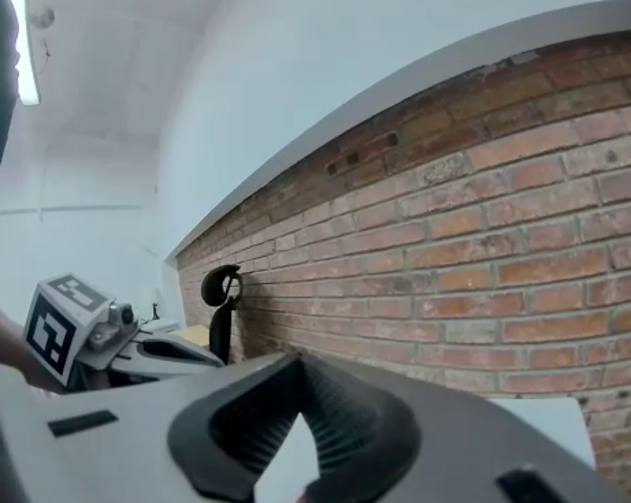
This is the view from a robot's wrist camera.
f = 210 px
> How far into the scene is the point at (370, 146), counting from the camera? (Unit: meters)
Estimated at 0.482 m.
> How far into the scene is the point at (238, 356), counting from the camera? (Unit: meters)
Estimated at 1.061 m.
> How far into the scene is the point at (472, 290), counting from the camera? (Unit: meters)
Estimated at 0.352 m.
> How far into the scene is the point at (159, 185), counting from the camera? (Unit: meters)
Estimated at 1.938 m.
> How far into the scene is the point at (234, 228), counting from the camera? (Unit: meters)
Estimated at 0.977 m.
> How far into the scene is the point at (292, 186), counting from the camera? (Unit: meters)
Estimated at 0.680 m.
